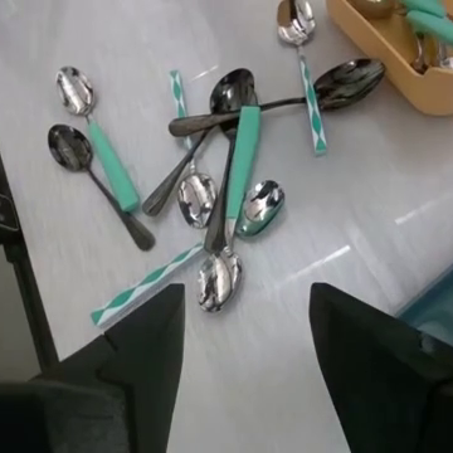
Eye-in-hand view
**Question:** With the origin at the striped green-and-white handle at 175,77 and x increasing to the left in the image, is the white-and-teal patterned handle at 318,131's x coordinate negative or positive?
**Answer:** Negative.

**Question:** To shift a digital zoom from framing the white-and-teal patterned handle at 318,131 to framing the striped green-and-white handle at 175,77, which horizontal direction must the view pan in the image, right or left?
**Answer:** Left.

